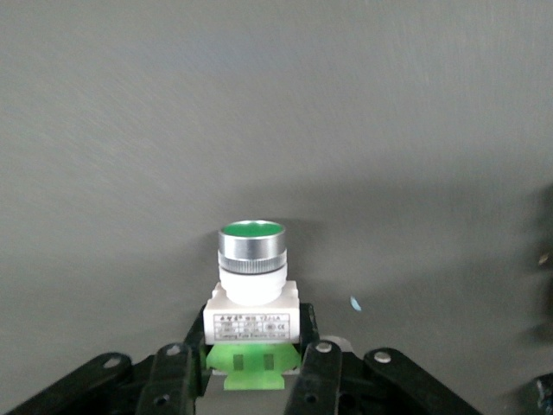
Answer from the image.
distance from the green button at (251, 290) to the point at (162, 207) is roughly 6 centimeters
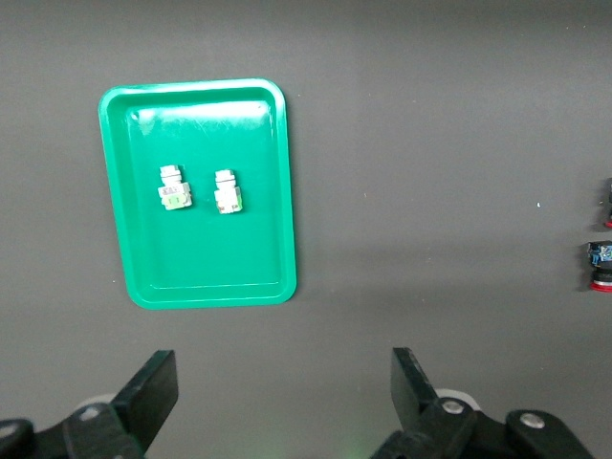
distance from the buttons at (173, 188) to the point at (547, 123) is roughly 56 centimeters
